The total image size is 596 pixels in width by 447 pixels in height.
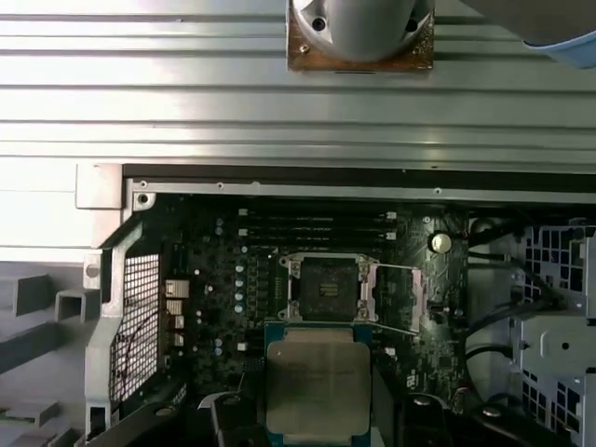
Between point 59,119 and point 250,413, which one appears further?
point 59,119

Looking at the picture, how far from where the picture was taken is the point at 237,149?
0.409 metres

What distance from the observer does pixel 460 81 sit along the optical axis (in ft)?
1.327

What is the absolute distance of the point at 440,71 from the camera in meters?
0.405

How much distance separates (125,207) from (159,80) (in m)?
0.233

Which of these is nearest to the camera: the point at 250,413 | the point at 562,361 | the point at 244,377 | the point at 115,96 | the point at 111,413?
the point at 250,413

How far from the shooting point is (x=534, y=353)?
0.297 metres

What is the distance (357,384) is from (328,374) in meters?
0.012

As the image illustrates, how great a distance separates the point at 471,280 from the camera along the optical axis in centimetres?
39.2

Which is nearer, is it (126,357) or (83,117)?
(126,357)

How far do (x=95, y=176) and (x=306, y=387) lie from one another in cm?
18.7

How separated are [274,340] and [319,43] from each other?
13.19 inches

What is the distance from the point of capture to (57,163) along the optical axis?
41.2cm

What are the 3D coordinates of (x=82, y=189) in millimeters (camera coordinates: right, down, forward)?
(-139, -25, 239)

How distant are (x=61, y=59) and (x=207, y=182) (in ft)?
1.045

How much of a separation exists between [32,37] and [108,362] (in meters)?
0.395

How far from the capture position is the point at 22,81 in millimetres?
415

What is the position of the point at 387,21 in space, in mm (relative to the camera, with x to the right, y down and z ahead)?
(82, -185, 329)

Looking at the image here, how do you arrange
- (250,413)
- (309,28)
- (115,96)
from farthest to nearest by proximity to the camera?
(115,96) → (309,28) → (250,413)

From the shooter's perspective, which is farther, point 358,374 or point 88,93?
point 88,93

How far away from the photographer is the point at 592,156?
40.0cm

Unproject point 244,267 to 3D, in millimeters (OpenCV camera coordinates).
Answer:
(-53, 42, 382)

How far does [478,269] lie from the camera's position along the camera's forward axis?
0.393m
